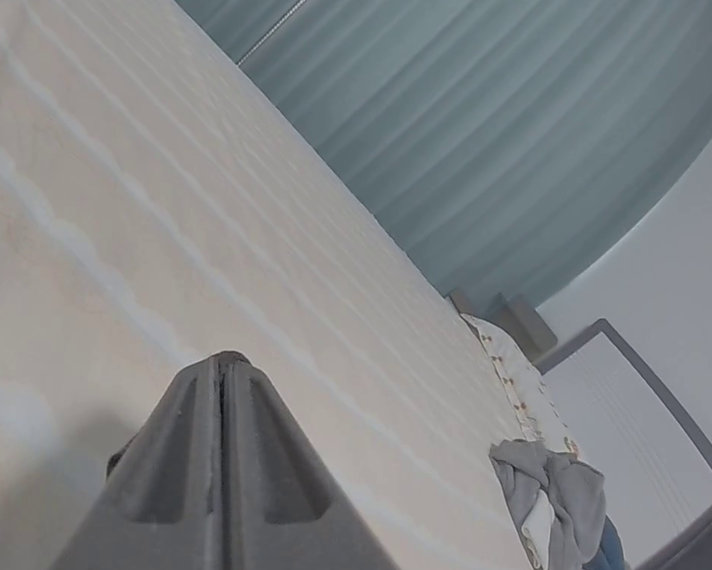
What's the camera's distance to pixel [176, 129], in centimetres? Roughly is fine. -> 31
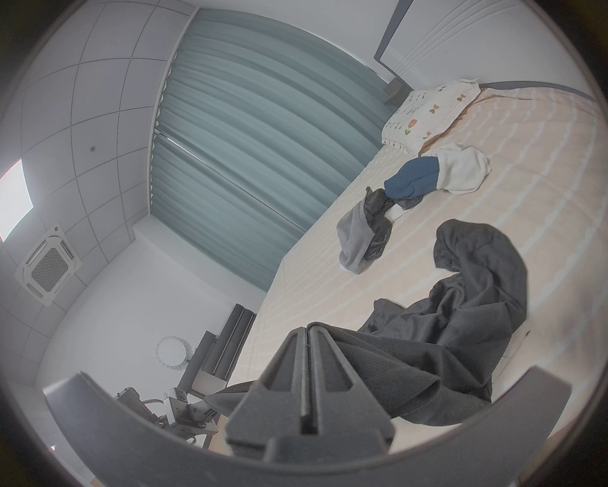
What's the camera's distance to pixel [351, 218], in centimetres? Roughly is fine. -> 51
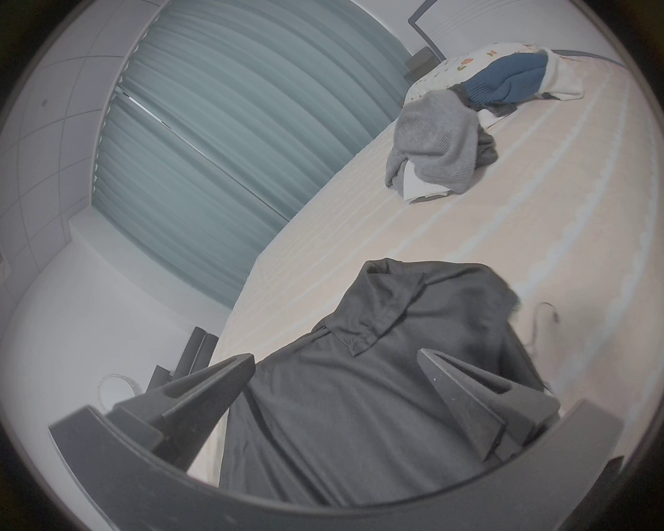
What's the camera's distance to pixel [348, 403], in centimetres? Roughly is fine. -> 16
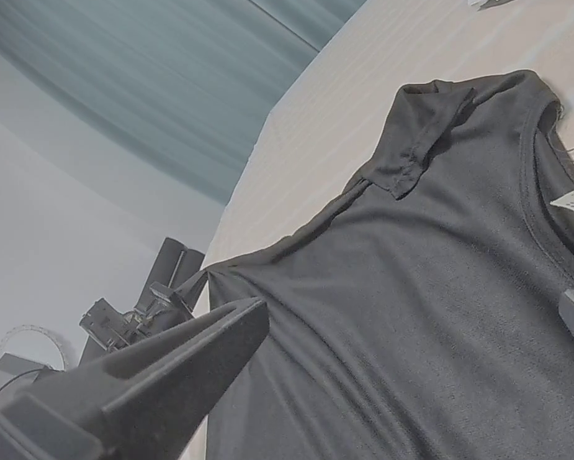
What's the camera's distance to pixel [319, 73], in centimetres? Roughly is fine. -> 97
